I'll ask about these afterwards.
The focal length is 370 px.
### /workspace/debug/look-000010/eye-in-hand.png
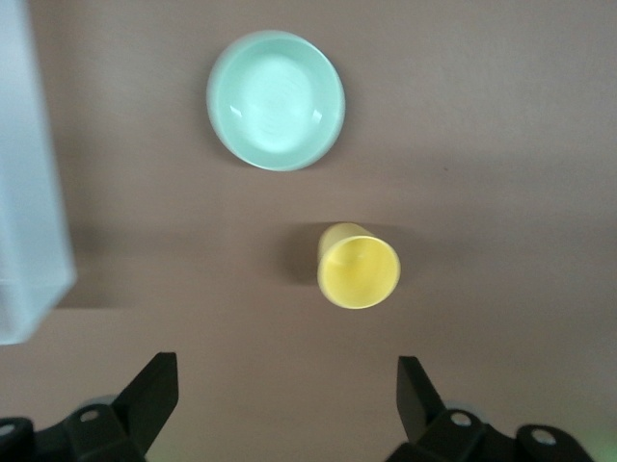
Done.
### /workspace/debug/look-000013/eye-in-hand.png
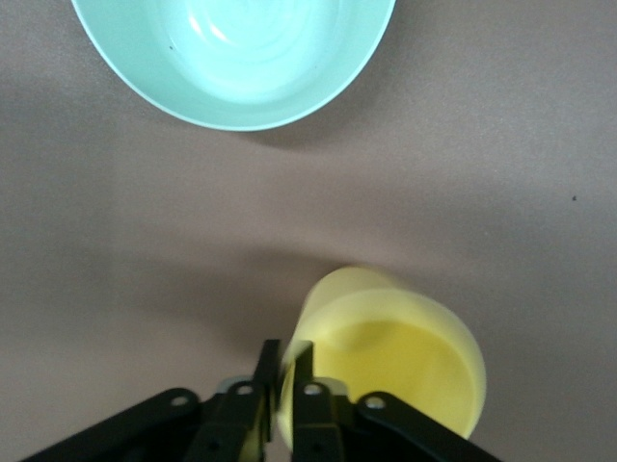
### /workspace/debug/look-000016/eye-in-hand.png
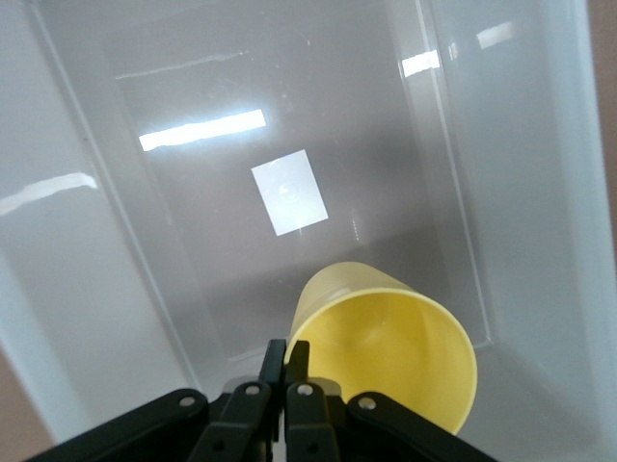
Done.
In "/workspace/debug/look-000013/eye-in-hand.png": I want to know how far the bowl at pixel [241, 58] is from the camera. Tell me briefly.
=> Approximately 6.9 inches.
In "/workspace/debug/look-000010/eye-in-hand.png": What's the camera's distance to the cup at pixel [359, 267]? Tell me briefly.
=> 16.2 inches or so.
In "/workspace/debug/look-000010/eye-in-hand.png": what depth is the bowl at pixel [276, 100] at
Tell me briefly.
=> The depth is 15.1 inches.
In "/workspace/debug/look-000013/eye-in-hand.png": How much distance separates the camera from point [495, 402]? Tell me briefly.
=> Roughly 9.2 inches from the viewpoint.
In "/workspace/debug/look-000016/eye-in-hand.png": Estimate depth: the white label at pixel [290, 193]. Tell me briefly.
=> About 9.2 inches.
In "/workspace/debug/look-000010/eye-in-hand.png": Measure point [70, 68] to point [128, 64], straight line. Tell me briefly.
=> approx 2.1 inches
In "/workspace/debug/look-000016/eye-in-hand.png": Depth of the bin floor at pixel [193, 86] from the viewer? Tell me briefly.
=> The bin floor at pixel [193, 86] sits about 8.6 inches away.
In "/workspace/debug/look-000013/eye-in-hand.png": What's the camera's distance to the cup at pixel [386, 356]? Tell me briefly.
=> It's roughly 8.0 inches from the lens.
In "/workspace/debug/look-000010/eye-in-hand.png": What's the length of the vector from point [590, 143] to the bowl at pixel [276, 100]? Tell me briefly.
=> I'd say 14.3 inches.
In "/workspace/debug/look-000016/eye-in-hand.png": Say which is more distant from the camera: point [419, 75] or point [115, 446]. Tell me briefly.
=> My answer is point [419, 75].
